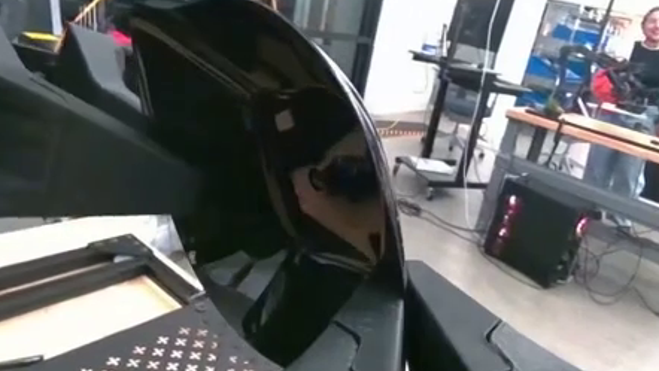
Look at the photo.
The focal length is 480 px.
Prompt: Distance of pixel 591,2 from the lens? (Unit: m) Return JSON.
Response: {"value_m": 4.04}

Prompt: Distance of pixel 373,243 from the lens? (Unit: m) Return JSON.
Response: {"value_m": 0.12}

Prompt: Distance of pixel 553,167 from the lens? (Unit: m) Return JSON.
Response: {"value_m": 3.03}

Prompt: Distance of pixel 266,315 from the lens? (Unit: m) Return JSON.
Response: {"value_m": 0.14}

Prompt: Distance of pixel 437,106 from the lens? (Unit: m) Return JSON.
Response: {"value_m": 3.90}

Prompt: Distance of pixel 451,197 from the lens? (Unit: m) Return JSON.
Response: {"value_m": 3.75}

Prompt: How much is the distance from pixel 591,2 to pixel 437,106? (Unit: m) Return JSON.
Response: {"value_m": 1.68}

